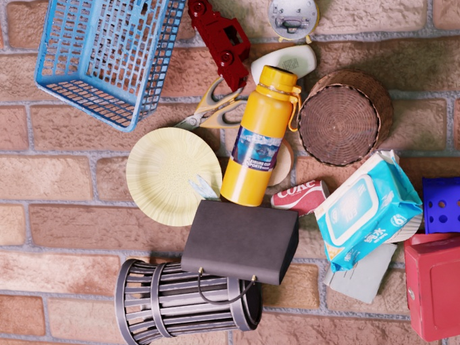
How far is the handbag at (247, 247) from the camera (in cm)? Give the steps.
Opposite edges: (189, 232), (296, 250)
Actual size across the line of sight ≈ 17.9 cm
Size in the image = √((296 − 189)² + (250 − 232)²) = 109 px
Focal length ≈ 620 px
Distance from the camera = focal length × actual size / size in the image = 620 × 17.9 / 109 = 101.8 cm
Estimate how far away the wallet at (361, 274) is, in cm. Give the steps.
Opposite edges: (391, 243), (365, 303)
Actual size across the line of sight ≈ 11.5 cm
Size in the image = √((391 − 365)² + (303 − 243)²) = 65 px
Distance from the camera = focal length × actual size / size in the image = 620 × 11.5 / 65 = 109.7 cm
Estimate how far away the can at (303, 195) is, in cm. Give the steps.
Opposite edges: (272, 207), (327, 186)
Actual size across the line of sight ≈ 10.3 cm
Size in the image = √((327 − 272)² + (207 − 186)²) = 59 px
Distance from the camera = focal length × actual size / size in the image = 620 × 10.3 / 59 = 108.2 cm
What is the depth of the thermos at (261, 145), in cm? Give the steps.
Opposite edges: (286, 70), (242, 205)
Actual size across the line of sight ≈ 24.1 cm
Size in the image = √((286 − 242)² + (205 − 70)²) = 142 px
Distance from the camera = focal length × actual size / size in the image = 620 × 24.1 / 142 = 105.2 cm
